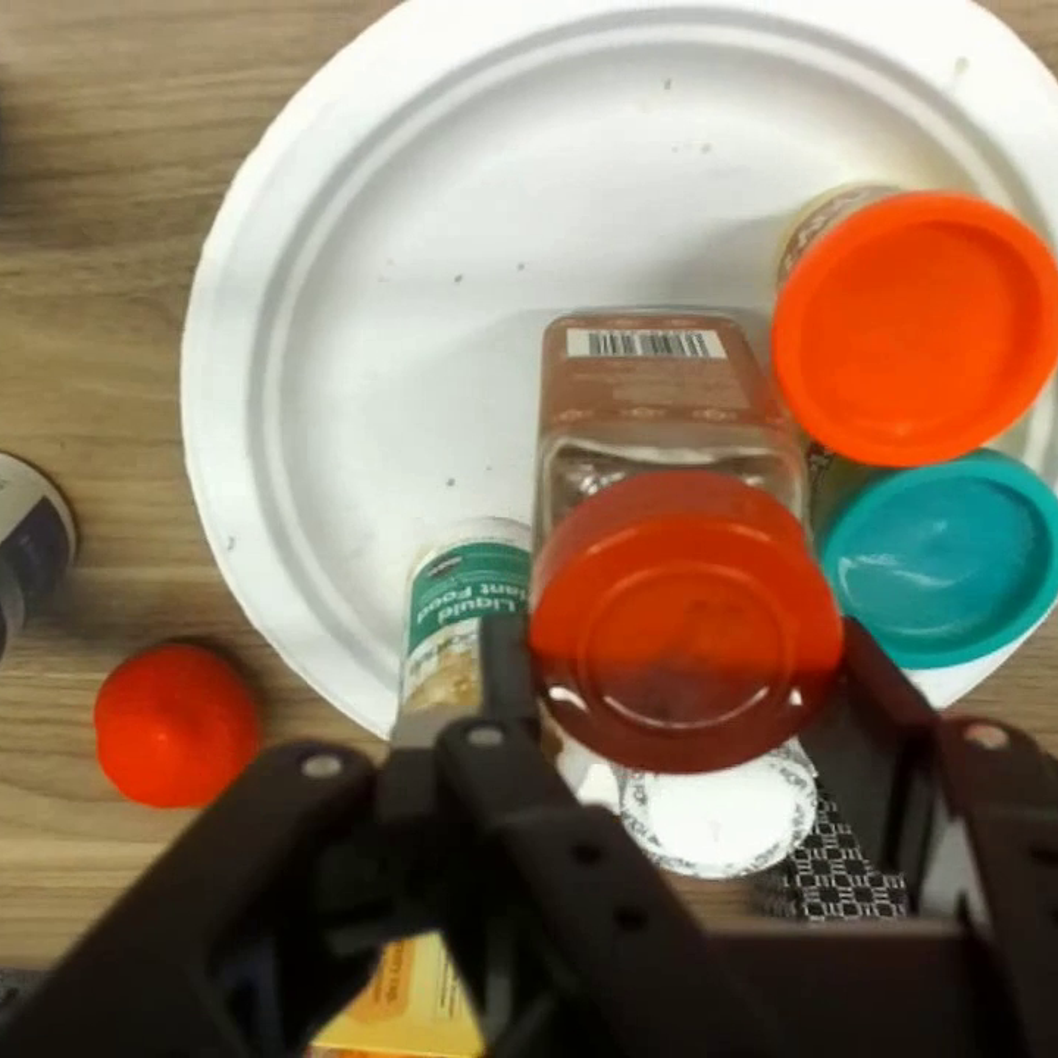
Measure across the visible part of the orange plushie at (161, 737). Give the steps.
Real span ≈ 4.7 cm
Edges: (113, 786), (238, 660)
Span in the image = √((238 − 113)² + (786 − 660)²) = 177 px
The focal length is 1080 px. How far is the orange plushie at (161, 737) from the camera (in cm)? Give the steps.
Depth = focal length × real span / span in the image = 1080 × 4.7 / 177 = 28.7 cm
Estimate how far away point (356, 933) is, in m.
0.117
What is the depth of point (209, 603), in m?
0.304
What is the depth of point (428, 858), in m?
0.117
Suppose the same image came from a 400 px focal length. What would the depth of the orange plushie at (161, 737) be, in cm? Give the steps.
Depth = focal length × real span / span in the image = 400 × 4.7 / 177 = 10.6 cm
